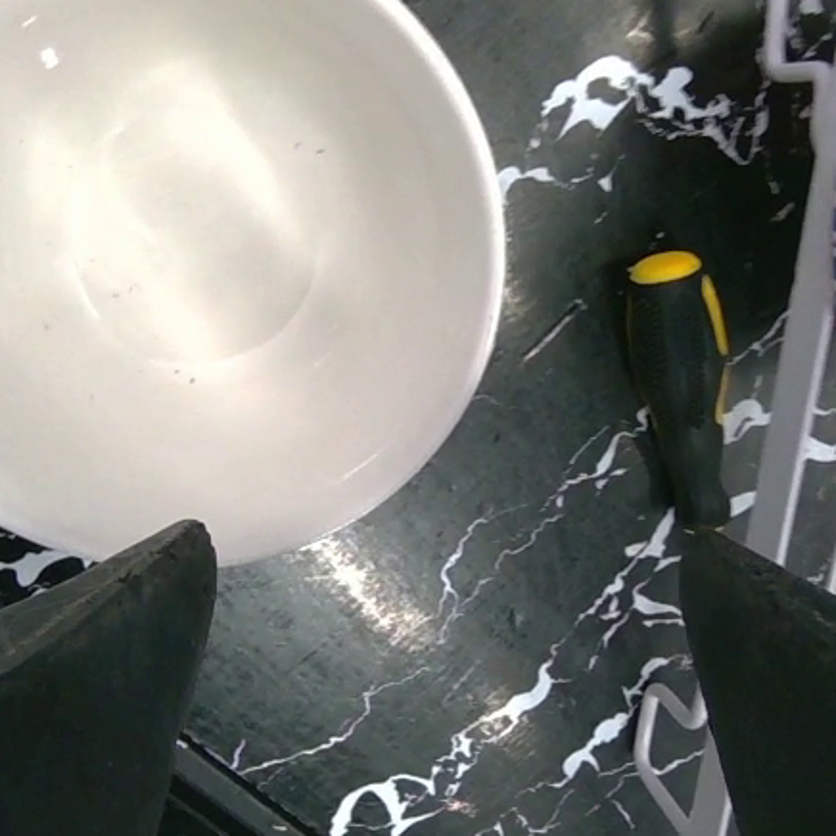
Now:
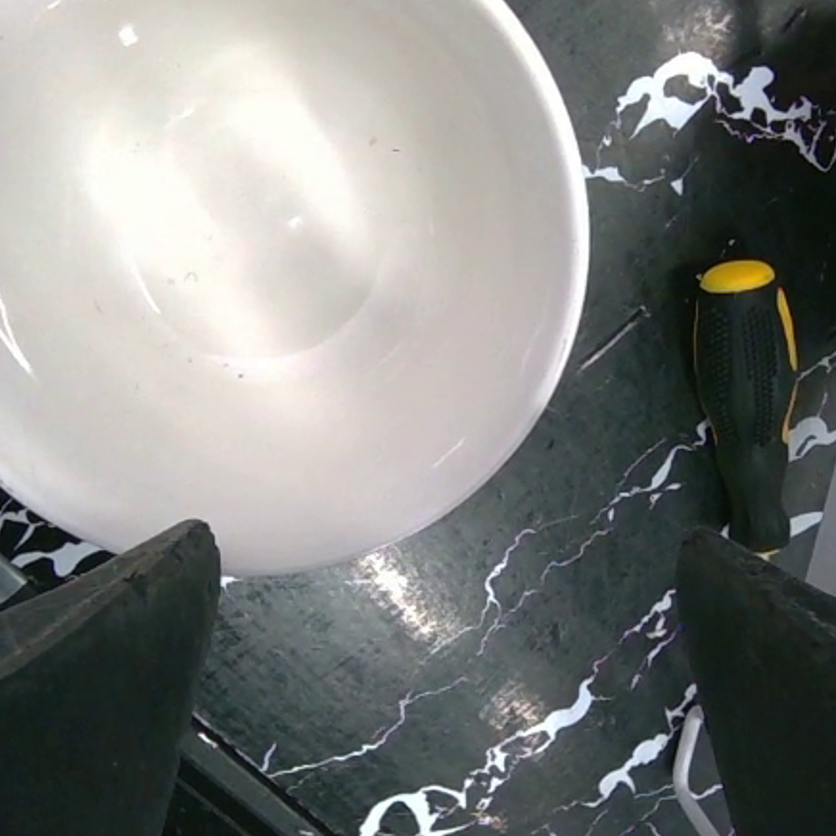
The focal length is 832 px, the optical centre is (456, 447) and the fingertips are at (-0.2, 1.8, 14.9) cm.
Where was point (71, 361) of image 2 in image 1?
[21, 375]
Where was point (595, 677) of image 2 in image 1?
[553, 660]
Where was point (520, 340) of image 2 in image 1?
[453, 329]
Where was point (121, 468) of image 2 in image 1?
[78, 476]
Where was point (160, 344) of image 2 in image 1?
[108, 353]
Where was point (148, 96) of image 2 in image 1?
[77, 116]
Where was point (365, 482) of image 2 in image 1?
[312, 476]
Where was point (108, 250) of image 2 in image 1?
[50, 266]
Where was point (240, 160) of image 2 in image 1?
[174, 172]
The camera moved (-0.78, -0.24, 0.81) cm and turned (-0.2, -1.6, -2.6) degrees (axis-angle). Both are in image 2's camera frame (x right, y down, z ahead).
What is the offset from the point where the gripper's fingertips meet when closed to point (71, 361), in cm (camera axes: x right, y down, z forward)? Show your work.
In image 1: (21, 375)
Lens distortion: small, but there's too little parallax to triangulate reliably
Depth: about 16.4 cm
Right of the camera = (x - centre x) * depth / focal length = (71 - 456) * 16.4 / 832 = -7.6 cm
Down from the camera = (y - centre y) * depth / focal length = (361 - 447) * 16.4 / 832 = -1.7 cm
Offset = (right, down, depth) - fingertips = (-7.6, -1.7, 16.4) - (-0.2, 1.8, 14.9) = (-7.4, -3.5, 1.5) cm
Would closing now pinch that exact spot? no
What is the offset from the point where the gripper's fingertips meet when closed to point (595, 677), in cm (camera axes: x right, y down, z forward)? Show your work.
In image 1: (553, 660)
Lens distortion: small
Corrected for the turn = (553, 660) rotated by (0.2, 1.6, 2.6) degrees = (567, 662)
Parallax in x = 567 - 595 = -28 px
Pixels from centre = 567 - 456 = 111 px
Depth = (focal length * move right - pixels from centre * move ahead) / parallax = (832 * (-0.78) - 111 * 0.81) / (-28) = (-648.96 - 89.91) / (-28) = -738.87 / (-28) = 26.4 cm
Right of the camera = (x - centre x) * depth / focal length = (595 - 456) * 26.4 / 832 = 4.4 cm
Down from the camera = (y - centre y) * depth / focal length = (677 - 447) * 26.4 / 832 = 7.3 cm
Offset = (right, down, depth) - fingertips = (4.4, 7.3, 26.4) - (-0.2, 1.8, 14.9) = (4.6, 5.5, 11.5) cm
Would closing now pinch that exact spot? no
